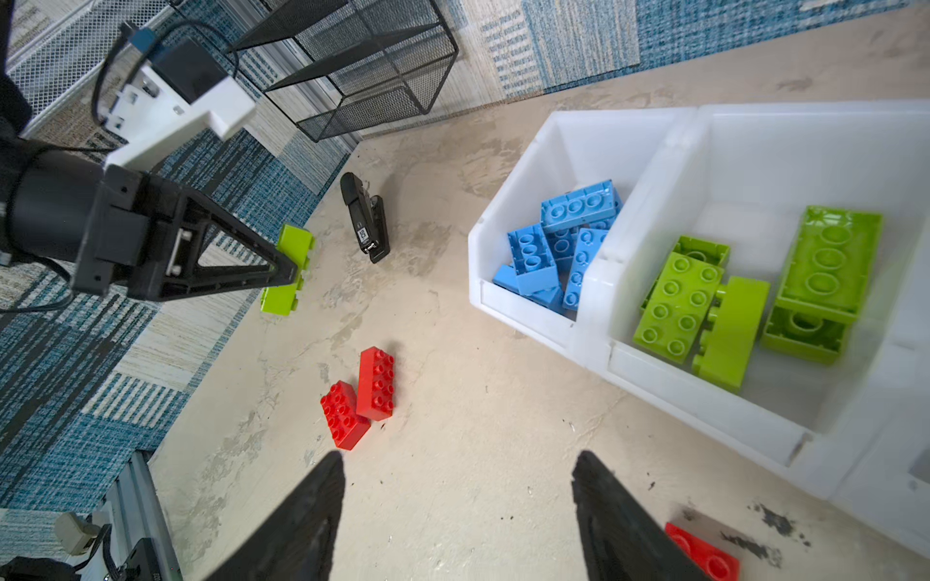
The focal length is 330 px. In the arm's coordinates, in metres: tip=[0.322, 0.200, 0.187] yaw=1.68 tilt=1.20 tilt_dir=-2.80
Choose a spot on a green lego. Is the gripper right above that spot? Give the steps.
Green lego: at (724, 345)
Spot straight below the gripper: (590, 521)
Error right in the image ≈ 0.103 m
Error up in the image ≈ 0.072 m
Image right, in the arm's axes = (cos(yaw), sin(yaw)) = (cos(1.68), sin(1.68)) = (-0.109, 0.994)
Image up, in the arm's axes = (-sin(yaw), cos(yaw)) = (-0.994, -0.109)
Move = error right × image right + error up × image up = 0.103 × (-0.109, 0.994) + 0.072 × (-0.994, -0.109) = (-0.083, 0.095) m
New position = tip + move = (0.322, 0.200) + (-0.083, 0.095) = (0.239, 0.295) m
Length of the move = √((-0.083)² + 0.095²) = 0.126 m
Lined up (within 0.02 m)? 0.126 ≥ 0.02, so no
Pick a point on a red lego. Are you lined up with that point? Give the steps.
Red lego: at (350, 426)
Spot straight below the gripper: (590, 521)
Error right in the image ≈ -0.210 m
Error up in the image ≈ 0.082 m
Image right, in the arm's axes = (cos(yaw), sin(yaw)) = (cos(1.68), sin(1.68)) = (-0.109, 0.994)
Image up, in the arm's axes = (-sin(yaw), cos(yaw)) = (-0.994, -0.109)
Move = error right × image right + error up × image up = -0.210 × (-0.109, 0.994) + 0.082 × (-0.994, -0.109) = (-0.059, -0.218) m
New position = tip + move = (0.322, 0.200) + (-0.059, -0.218) = (0.263, -0.018) m
Length of the move = √((-0.059)² + (-0.218)²) = 0.226 m
Lined up (within 0.02 m)? 0.226 ≥ 0.02, so no
